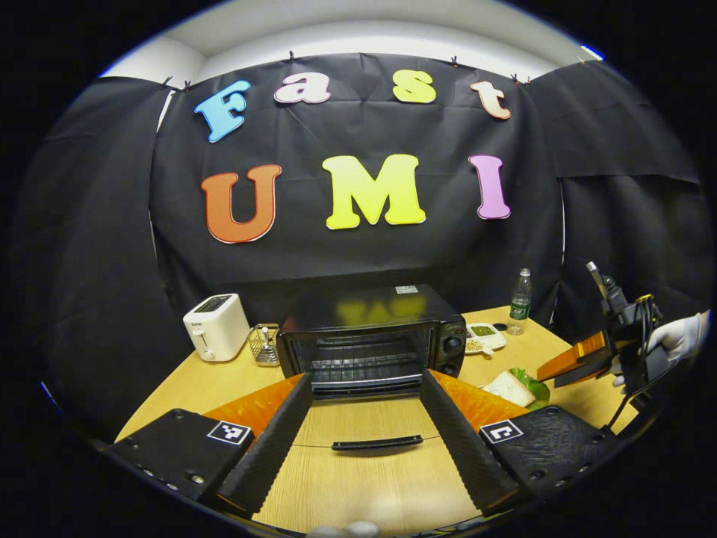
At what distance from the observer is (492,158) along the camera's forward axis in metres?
0.69

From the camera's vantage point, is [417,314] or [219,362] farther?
[219,362]

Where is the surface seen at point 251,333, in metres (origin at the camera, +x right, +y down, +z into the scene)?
(-0.294, 0.197, 0.581)

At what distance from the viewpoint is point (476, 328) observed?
1.901ft

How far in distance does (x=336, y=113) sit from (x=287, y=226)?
493mm

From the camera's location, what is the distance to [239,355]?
554mm

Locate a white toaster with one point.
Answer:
(215, 325)

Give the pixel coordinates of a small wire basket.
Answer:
(263, 344)

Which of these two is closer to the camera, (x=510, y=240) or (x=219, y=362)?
(x=219, y=362)

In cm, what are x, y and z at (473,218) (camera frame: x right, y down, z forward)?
(39.0, -19.8, 72.8)

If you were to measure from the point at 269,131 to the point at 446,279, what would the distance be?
85.1 centimetres

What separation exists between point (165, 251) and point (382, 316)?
2.661 ft

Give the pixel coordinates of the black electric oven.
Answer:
(372,333)

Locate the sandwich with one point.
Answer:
(510, 387)

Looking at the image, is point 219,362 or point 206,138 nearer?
point 219,362

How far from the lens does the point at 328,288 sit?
0.74 m

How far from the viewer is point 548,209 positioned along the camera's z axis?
726 millimetres

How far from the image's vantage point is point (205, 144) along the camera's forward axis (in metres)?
0.63

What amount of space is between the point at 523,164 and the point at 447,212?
453 millimetres

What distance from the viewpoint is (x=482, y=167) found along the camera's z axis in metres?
0.69

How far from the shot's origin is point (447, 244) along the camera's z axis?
2.434ft
